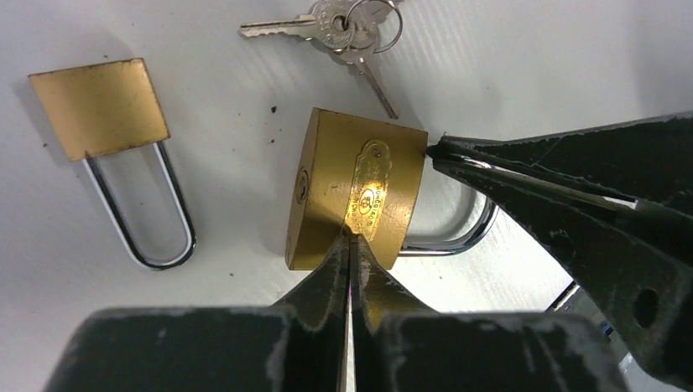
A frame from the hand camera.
**Question:** How far from the camera would you say the spot at (14, 78) is, in inches?
**Answer:** 4.3 inches

**Question:** What depth does the camera see the spot at (533, 245) at, in inches?
**Answer:** 8.8 inches

**Question:** Is the spot at (119, 291) located more distant from the camera compared to the spot at (415, 48)? Return a boolean.
**Answer:** false

**Question:** What depth does the camera see the spot at (164, 306) at, in inches?
**Answer:** 5.7 inches

